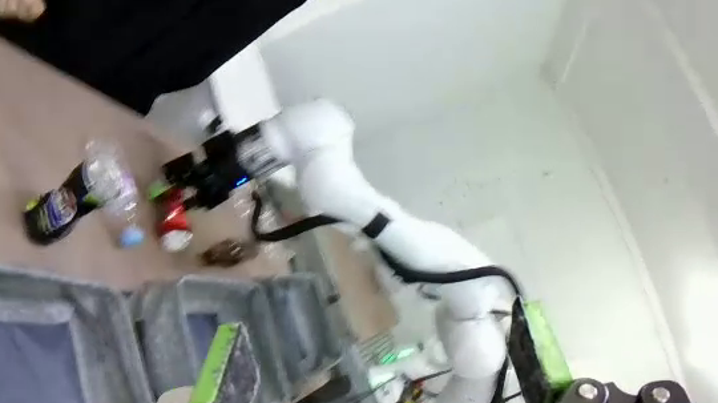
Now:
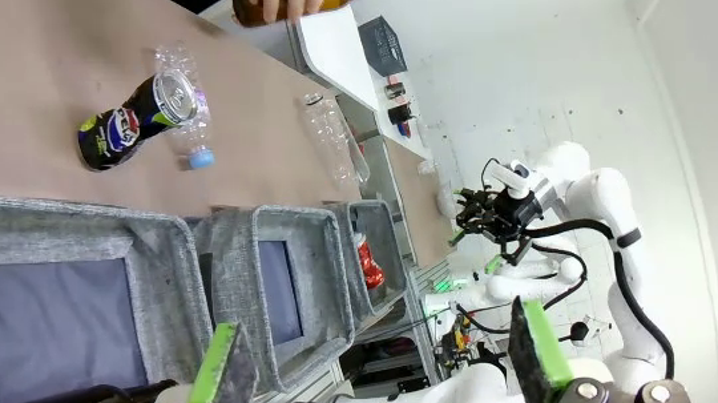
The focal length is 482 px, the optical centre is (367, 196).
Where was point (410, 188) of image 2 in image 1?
[344, 268]
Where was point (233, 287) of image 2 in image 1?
[165, 349]
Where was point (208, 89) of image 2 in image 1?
[135, 175]
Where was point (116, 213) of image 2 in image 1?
[57, 278]
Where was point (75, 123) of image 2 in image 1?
[21, 204]
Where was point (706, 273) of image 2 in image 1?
[652, 314]
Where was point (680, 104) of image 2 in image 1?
[605, 157]
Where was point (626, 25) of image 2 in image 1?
[546, 89]
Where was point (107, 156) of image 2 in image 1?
[48, 231]
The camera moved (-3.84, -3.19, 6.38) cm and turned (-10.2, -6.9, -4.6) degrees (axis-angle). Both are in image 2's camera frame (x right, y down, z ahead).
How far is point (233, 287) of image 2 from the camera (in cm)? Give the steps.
Same point in image 1: (165, 349)
Lens distortion: too large to triangulate
Depth ~ 51.0 cm
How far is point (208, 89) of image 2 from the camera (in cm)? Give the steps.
Same point in image 1: (135, 175)
Lens distortion: too large to triangulate
Depth ~ 69.4 cm
